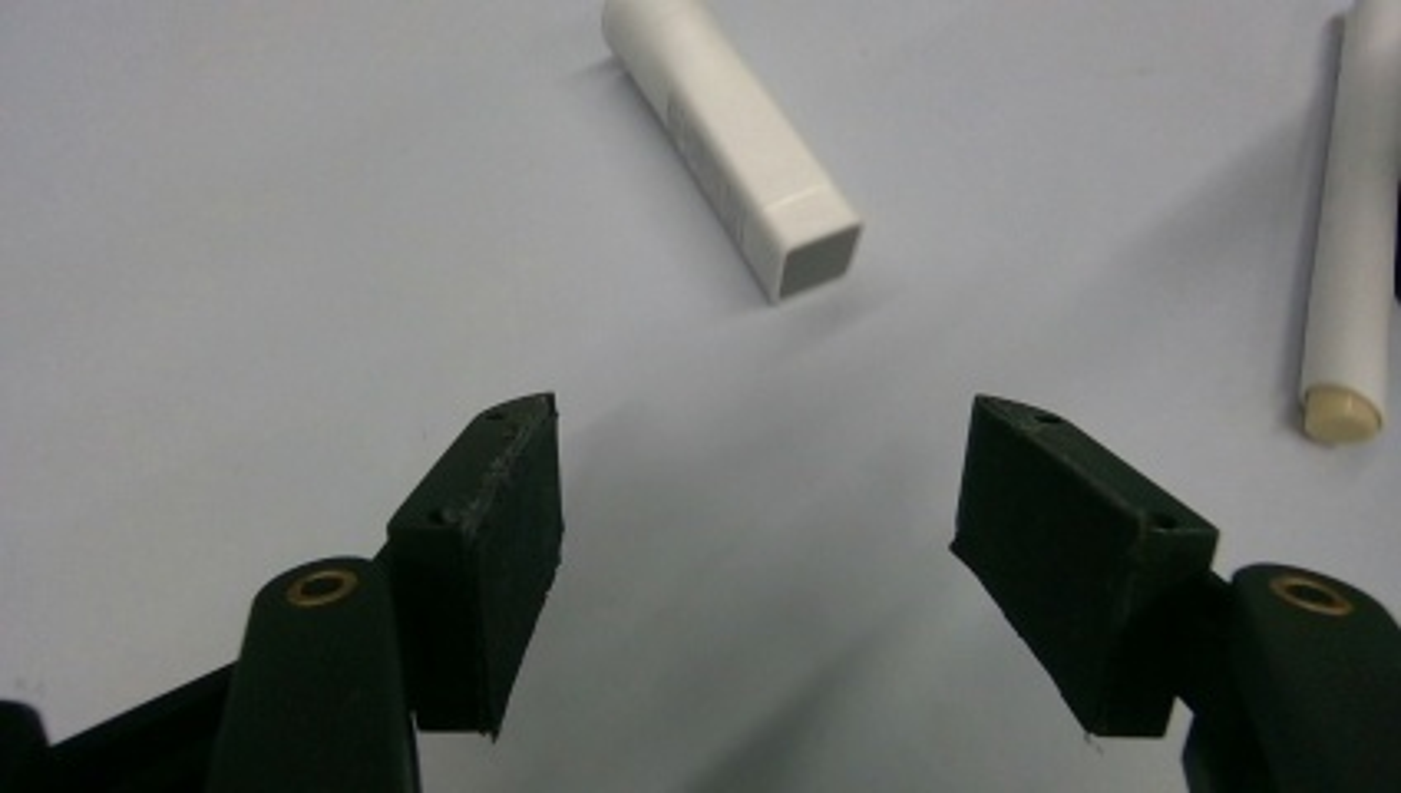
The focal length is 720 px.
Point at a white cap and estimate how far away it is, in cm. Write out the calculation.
Pixel: (731, 150)
Edges: (684, 162), (773, 106)
Apparent size = √((773 − 684)² + (162 − 106)²) = 105 px
Physical size ≈ 2.5 cm
Distance from the camera = focal length × physical size / apparent size = 720 × 2.5 / 105 = 17.1 cm
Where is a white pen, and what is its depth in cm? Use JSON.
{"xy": [1349, 246], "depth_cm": 15.3}
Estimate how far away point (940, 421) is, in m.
0.15
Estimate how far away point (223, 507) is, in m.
0.14
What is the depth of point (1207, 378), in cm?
15.0
